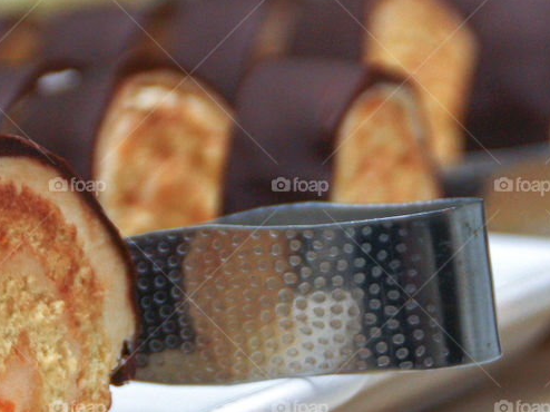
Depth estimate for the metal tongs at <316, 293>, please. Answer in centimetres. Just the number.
48.0

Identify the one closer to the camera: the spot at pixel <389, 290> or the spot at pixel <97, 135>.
spot at pixel <389, 290>

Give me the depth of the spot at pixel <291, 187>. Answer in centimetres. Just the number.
56.0

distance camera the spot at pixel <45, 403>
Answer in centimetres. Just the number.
44.4

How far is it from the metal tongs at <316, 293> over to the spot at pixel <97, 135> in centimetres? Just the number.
11.3

